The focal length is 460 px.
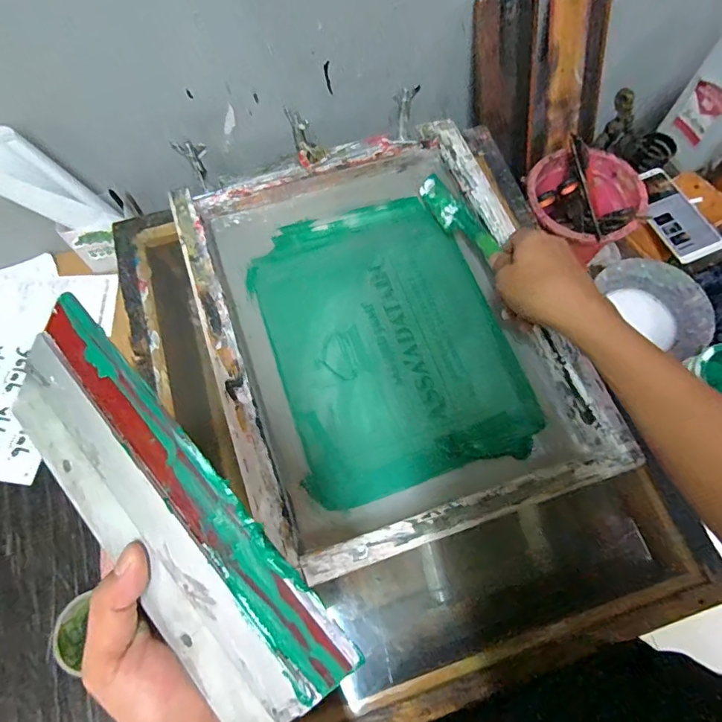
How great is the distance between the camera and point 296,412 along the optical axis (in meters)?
0.471

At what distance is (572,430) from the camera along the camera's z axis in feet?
1.526

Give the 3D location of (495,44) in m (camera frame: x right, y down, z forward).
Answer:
(0.174, -0.411, 0.596)

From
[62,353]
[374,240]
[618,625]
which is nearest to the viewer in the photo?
[62,353]

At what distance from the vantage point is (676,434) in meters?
0.326

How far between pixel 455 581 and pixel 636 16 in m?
0.923

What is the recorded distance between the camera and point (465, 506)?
0.407 metres

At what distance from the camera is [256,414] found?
0.438m

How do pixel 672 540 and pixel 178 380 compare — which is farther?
pixel 178 380

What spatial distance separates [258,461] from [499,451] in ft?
0.770

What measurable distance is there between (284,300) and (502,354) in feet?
0.819

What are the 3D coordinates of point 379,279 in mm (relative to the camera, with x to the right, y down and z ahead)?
(22, -94, 532)

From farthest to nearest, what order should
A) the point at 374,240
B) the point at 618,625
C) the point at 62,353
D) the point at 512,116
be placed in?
the point at 512,116 > the point at 374,240 > the point at 618,625 > the point at 62,353

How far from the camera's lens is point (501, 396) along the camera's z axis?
483mm

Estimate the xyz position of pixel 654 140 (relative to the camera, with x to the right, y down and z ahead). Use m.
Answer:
(0.456, -0.343, 0.714)

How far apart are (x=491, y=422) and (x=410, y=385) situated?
91 mm

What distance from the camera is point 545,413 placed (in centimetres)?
48.1

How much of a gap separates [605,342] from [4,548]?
2.419 ft

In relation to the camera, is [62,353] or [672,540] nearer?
[62,353]

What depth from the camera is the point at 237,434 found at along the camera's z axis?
43.0 cm

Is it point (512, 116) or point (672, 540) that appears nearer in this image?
point (672, 540)

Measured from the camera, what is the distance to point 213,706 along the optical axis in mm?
236

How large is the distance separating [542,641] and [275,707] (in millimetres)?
304
